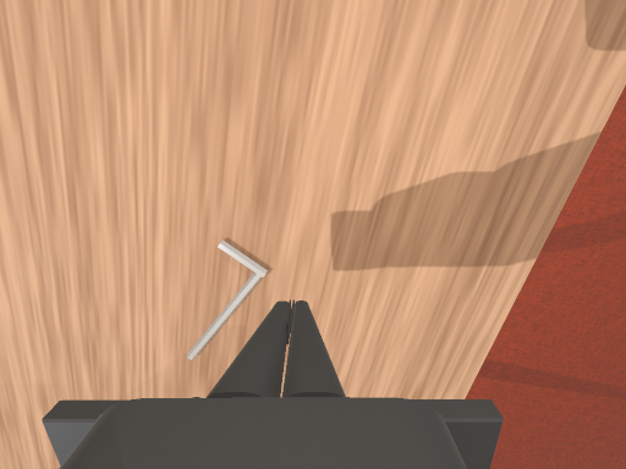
what's the gap in depth from pixel (231, 132) to the hex key at (235, 301)
Answer in centimetres. Leave out the unit.
2.6
what's the gap in depth from pixel (159, 105) to pixel (215, 253)
Answer in centimetres. Leave out the unit.
2.5
Pixel (262, 44) is how far from the camera? Answer in centimetres. Leave out the unit.
12.1
how far apart pixel (21, 73) and the hex key at (235, 301)
Answer in centimetres. Leave out the unit.
13.9
